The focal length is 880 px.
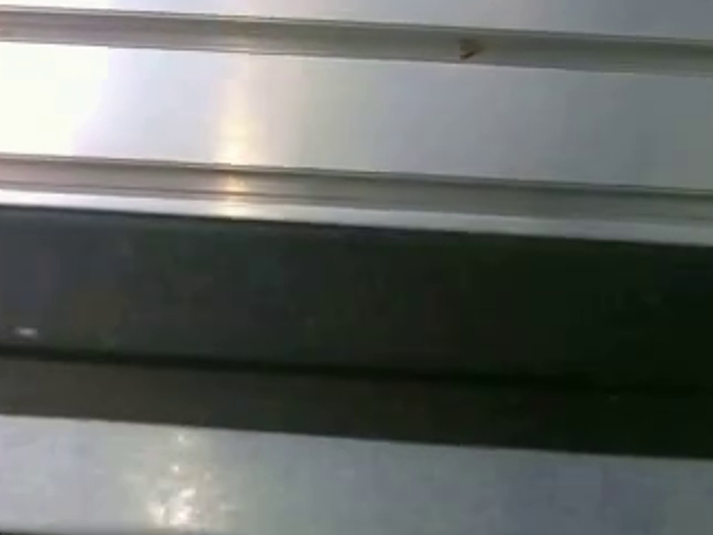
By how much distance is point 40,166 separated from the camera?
0.777 feet

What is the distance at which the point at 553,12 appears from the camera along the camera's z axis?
0.743 ft

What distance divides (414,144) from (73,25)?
0.10 meters

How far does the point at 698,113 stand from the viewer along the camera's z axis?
221 millimetres

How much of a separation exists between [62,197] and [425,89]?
9.8 cm

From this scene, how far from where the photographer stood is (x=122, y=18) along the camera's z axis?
0.779 feet

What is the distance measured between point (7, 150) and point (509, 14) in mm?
135

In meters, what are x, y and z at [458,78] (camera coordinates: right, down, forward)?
(0.027, -0.050, 0.228)

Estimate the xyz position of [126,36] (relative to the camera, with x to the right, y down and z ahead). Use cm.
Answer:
(-6.0, -6.1, 23.7)

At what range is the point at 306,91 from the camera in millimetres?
232

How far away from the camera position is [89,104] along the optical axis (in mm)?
236

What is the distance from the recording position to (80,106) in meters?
0.24

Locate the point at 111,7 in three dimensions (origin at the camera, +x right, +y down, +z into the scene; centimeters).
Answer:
(-6.4, -6.8, 23.8)

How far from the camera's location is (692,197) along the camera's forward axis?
8.66 inches

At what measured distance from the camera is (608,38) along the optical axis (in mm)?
224

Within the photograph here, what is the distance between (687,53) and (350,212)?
0.10m
